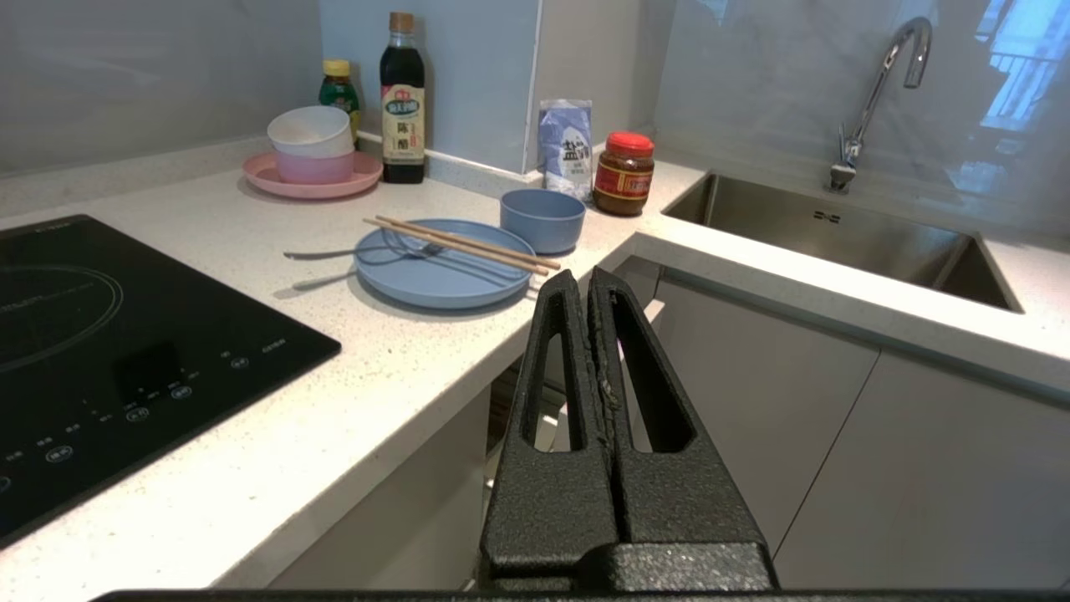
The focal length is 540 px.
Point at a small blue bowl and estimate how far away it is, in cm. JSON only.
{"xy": [542, 219], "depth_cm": 67.2}
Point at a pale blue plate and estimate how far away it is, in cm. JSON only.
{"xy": [442, 271], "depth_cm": 62.3}
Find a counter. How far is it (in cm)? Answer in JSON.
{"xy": [401, 368], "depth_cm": 46.9}
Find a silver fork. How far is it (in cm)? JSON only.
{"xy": [351, 252], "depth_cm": 58.0}
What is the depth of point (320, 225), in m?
0.706
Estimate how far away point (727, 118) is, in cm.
123.6
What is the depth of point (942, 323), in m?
0.664
